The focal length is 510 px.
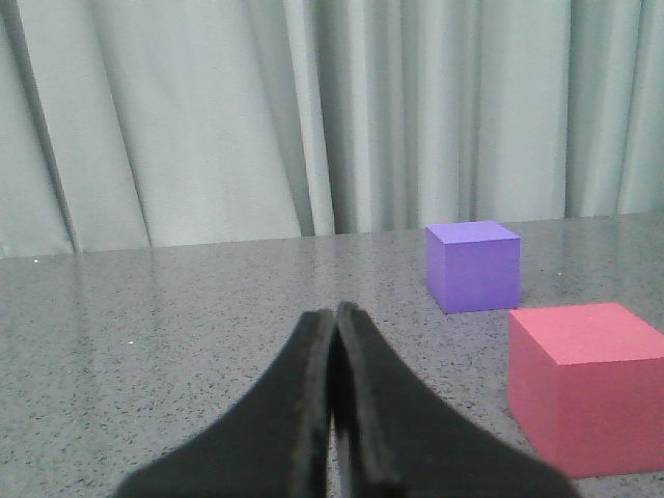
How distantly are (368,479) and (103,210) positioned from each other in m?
0.662

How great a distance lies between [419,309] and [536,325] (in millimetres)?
170

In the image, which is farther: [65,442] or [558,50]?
[558,50]

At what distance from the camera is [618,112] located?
64.9 centimetres

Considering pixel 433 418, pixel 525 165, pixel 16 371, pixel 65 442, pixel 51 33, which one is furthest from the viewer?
pixel 525 165

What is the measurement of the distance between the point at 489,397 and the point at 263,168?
434mm

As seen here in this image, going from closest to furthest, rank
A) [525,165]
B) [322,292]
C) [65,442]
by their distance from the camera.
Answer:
[65,442] < [322,292] < [525,165]

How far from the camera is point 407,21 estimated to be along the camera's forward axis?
0.636 meters

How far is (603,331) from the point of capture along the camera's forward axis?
9.73 inches

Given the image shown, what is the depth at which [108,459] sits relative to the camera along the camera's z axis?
269mm

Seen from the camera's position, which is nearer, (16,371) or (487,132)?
(16,371)

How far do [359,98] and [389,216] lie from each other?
16.8cm

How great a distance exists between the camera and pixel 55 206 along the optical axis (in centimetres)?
65.0

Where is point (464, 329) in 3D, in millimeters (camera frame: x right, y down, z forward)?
(99, 78, 386)

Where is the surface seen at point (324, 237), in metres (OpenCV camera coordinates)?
(-0.011, 0.015, 0.668)

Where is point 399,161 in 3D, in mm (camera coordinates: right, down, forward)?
(90, -87, 685)

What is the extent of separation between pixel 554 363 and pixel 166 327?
0.311 meters

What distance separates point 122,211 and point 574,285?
1.731 ft

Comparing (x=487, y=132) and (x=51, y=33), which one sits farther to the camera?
(x=487, y=132)

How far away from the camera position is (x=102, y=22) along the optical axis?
60.9 cm

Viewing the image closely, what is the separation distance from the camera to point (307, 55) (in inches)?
24.15

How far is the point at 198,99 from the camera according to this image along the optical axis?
24.83 inches

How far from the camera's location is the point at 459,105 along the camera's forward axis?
0.654m
